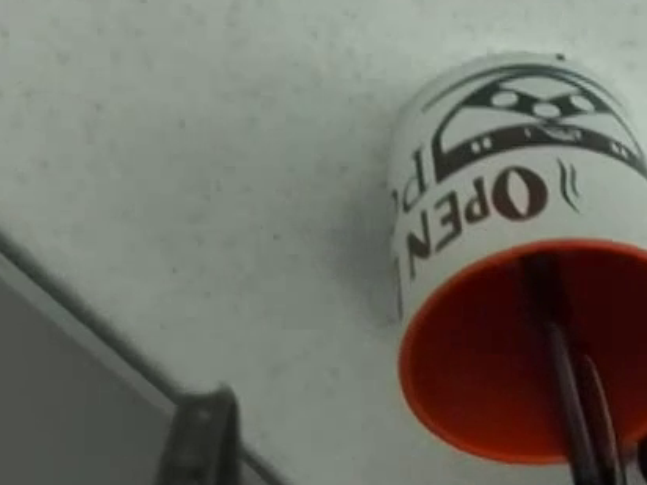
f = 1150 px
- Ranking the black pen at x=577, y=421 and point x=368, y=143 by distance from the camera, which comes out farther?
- point x=368, y=143
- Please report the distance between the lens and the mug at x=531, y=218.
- approx. 28.3 centimetres
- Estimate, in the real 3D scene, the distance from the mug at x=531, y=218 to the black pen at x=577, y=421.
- approx. 7.0 centimetres
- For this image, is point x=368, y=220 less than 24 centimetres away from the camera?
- no
